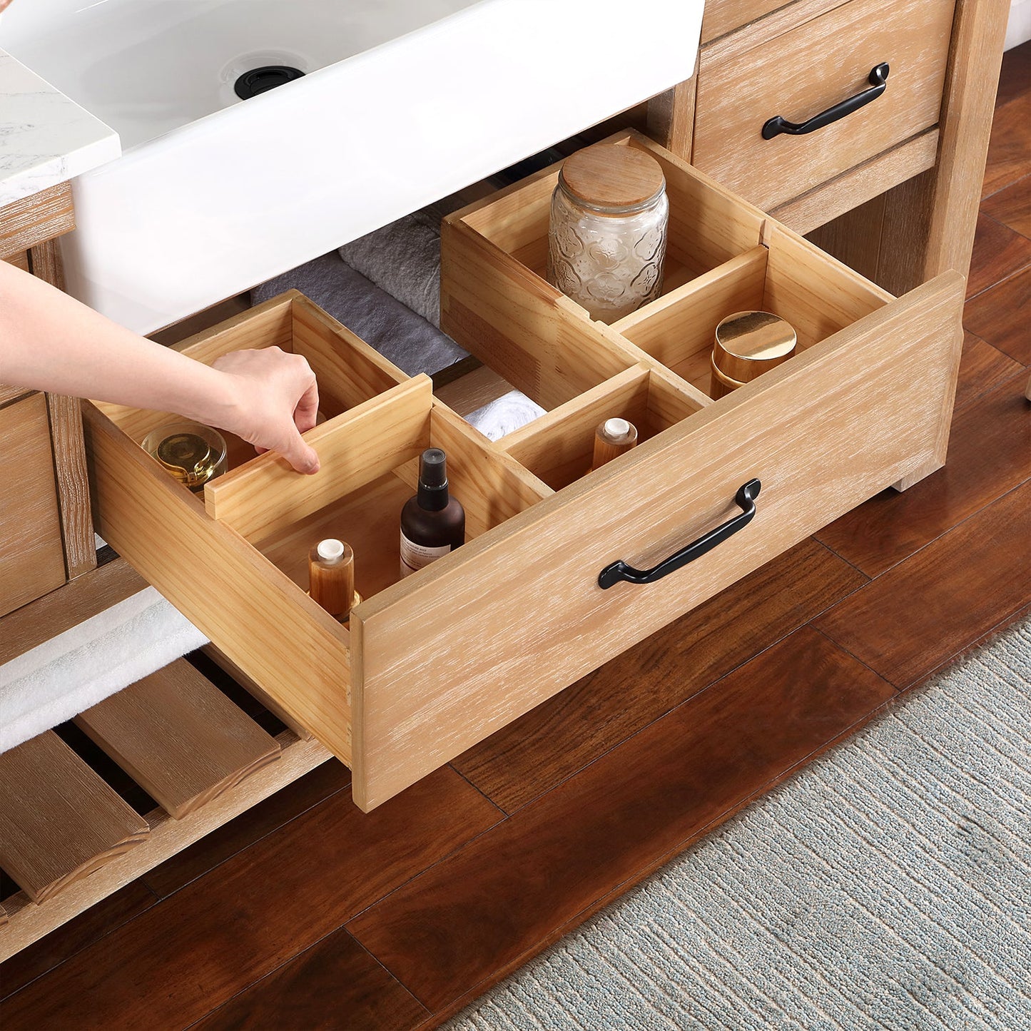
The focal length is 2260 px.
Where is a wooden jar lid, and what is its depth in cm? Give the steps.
Pixel: (613, 175)
Edges: (561, 173), (665, 180)
Apparent span = √((665 - 561)² + (180 - 173)²) = 104 px
Real span ≈ 10.0 cm
Depth = focal length · real span / apparent span = 2260 · 10.0 / 104 = 217.3 cm
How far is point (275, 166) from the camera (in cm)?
192.3
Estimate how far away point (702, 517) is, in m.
2.00
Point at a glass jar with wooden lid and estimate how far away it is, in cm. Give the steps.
Pixel: (609, 230)
Edges: (603, 321), (613, 143)
Apparent span = √((613 - 603)² + (321 - 143)²) = 178 px
Real span ≈ 17.1 cm
Depth = focal length · real span / apparent span = 2260 · 17.1 / 178 = 217.1 cm
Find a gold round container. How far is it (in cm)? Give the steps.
Pixel: (748, 349)
Edges: (709, 391), (783, 320)
Apparent span = √((783 - 709)² + (391 - 320)²) = 103 px
Real span ≈ 9.7 cm
Depth = focal length · real span / apparent span = 2260 · 9.7 / 103 = 212.8 cm
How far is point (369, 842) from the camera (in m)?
2.40
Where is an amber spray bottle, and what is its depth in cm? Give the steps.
Pixel: (430, 516)
Edges: (421, 568), (439, 449)
Apparent span = √((439 - 421)² + (568 - 449)²) = 120 px
Real span ≈ 10.6 cm
Depth = focal length · real span / apparent span = 2260 · 10.6 / 120 = 199.6 cm
